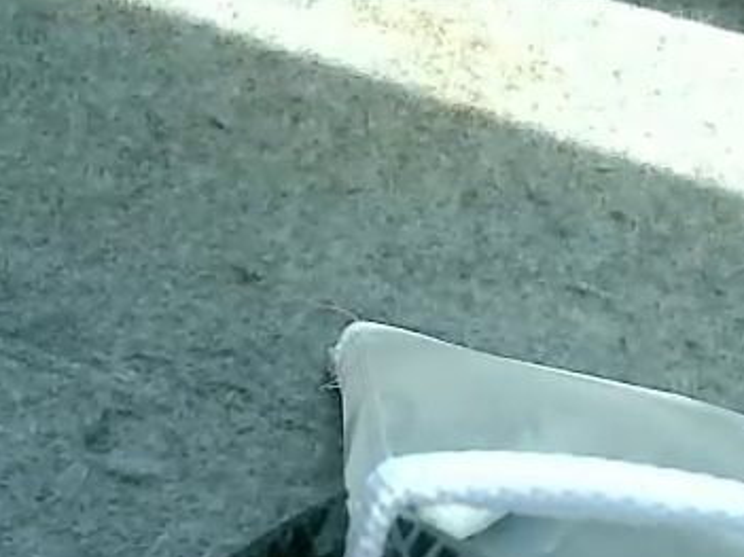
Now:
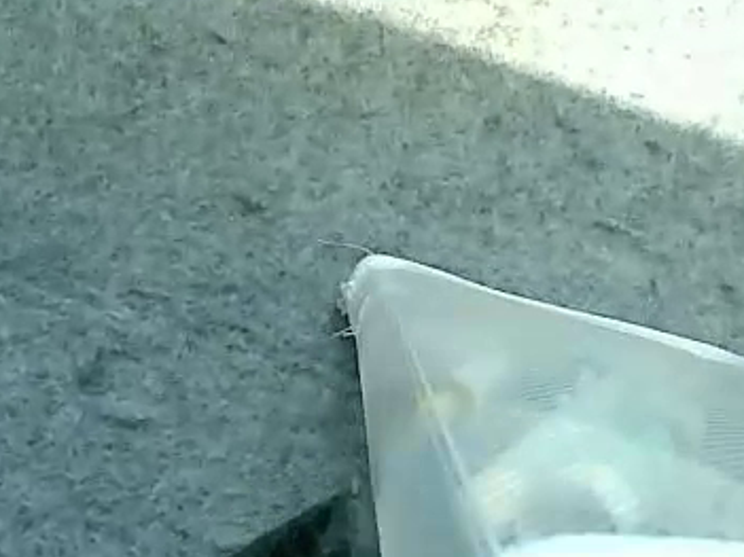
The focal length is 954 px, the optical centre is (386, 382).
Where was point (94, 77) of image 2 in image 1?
[102, 159]
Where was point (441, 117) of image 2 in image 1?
[422, 192]
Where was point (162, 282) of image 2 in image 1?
[164, 346]
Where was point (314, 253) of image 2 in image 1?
[306, 317]
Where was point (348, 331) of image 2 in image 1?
[339, 389]
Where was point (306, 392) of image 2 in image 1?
[300, 448]
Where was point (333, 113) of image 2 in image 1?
[323, 189]
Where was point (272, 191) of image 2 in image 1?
[266, 262]
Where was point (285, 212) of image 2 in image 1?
[278, 281]
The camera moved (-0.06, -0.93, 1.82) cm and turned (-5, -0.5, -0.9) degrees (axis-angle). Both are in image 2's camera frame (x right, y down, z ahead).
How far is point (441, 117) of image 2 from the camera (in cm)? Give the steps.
Same point in image 1: (422, 192)
Lens distortion: small
Without the rotation = (422, 192) rotated by (5, 0.5, 0.9) degrees = (435, 104)
Disparity in y = 104 - 117 = -13 px
Pixels from centre = 104 - 382 = -278 px
Depth = (focal length · move down - pixels from centre · move ahead) / disparity = (954 · (-0.93) - (-278) · 1.82) / (-13) = (-887.22 - (-505.96)) / (-13) = -381.26 / (-13) = 29.3 cm
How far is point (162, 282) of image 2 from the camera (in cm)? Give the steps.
Same point in image 1: (164, 346)
Lens distortion: small
Without the rotation = (164, 346) rotated by (5, 0.5, 0.9) degrees = (172, 259)
Disparity in y = 259 - 282 = -23 px
Pixels from centre = 259 - 382 = -123 px
Depth = (focal length · move down - pixels from centre · move ahead) / disparity = (954 · (-0.93) - (-123) · 1.82) / (-23) = (-887.22 - (-223.86)) / (-23) = -663.36 / (-23) = 28.8 cm
